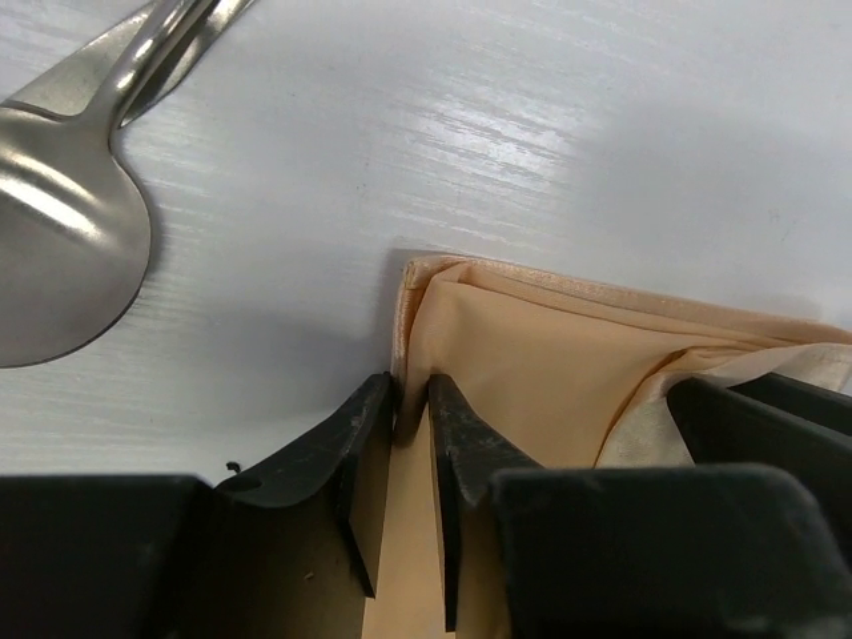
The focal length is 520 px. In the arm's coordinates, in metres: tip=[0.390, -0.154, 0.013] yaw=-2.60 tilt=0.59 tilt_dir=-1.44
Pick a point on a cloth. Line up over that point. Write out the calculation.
Cloth: at (566, 362)
Going straight down, the gripper lands at: (409, 383)
Gap right in the picture ≈ 0.049 m
Gap up in the picture ≈ 0.001 m
Picture right, in the arm's axes = (cos(yaw), sin(yaw)) = (cos(-2.60), sin(-2.60)) = (-0.857, -0.516)
Picture up, in the arm's axes = (-sin(yaw), cos(yaw)) = (0.516, -0.857)
Move = gap right × picture right + gap up × picture up = 0.049 × (-0.857, -0.516) + 0.001 × (0.516, -0.857) = (-0.041, -0.026) m
Goal = tip + move = (0.390, -0.154) + (-0.041, -0.026) = (0.349, -0.180) m
Distance to move = √((-0.041)² + (-0.026)²) = 0.049 m
Already lined up (within 0.02 m)? 0.049 ≥ 0.02, so no
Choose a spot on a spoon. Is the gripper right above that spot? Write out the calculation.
Spoon: at (75, 222)
Going straight down, the gripper lands at: (409, 383)
Gap right in the picture ≈ -0.072 m
Gap up in the picture ≈ 0.051 m
Picture right, in the arm's axes = (cos(yaw), sin(yaw)) = (cos(-2.60), sin(-2.60)) = (-0.857, -0.516)
Picture up, in the arm's axes = (-sin(yaw), cos(yaw)) = (0.516, -0.857)
Move = gap right × picture right + gap up × picture up = -0.072 × (-0.857, -0.516) + 0.051 × (0.516, -0.857) = (0.088, -0.007) m
Goal = tip + move = (0.390, -0.154) + (0.088, -0.007) = (0.478, -0.161) m
Distance to move = √(0.088² + (-0.007)²) = 0.088 m
Lined up (within 0.02 m)? 0.088 ≥ 0.02, so no
